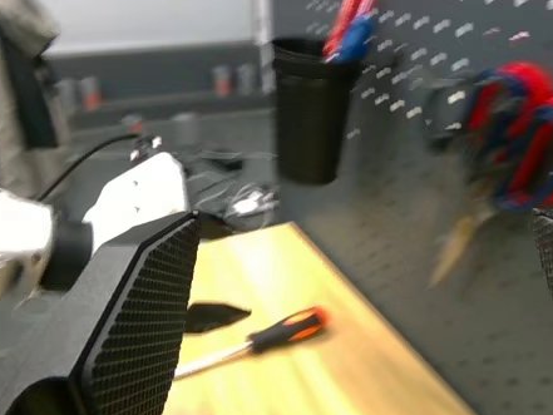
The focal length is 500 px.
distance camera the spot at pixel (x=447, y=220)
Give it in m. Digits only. 0.376
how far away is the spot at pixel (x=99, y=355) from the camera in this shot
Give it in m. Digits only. 0.064
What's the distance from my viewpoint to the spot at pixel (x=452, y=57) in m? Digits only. 0.325
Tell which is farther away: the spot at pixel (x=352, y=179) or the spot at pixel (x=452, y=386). spot at pixel (x=352, y=179)
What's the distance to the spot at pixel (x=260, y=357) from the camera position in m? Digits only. 0.493
